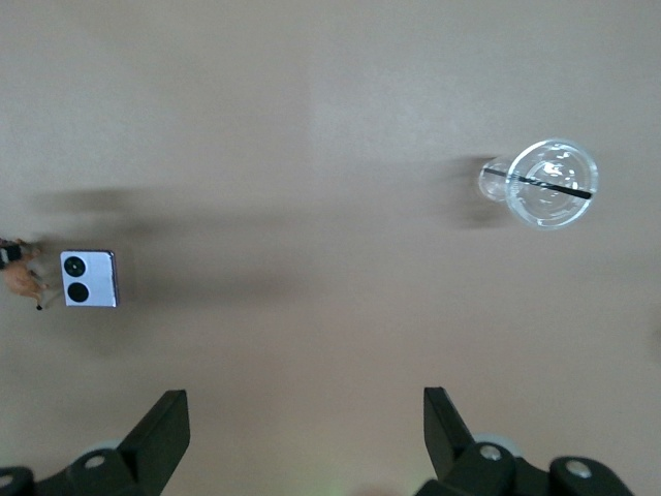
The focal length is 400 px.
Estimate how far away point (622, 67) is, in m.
0.53
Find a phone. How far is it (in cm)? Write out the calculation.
Pixel: (88, 269)
Edges: (89, 250), (89, 306)
Size in pixels = 306 - 250 = 56 px
Physical size ~ 8.6 cm
Distance = focal length * physical size / size in pixels = 400 * 8.6 / 56 = 61.4 cm
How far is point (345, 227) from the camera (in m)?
0.58
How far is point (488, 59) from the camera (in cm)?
52.8
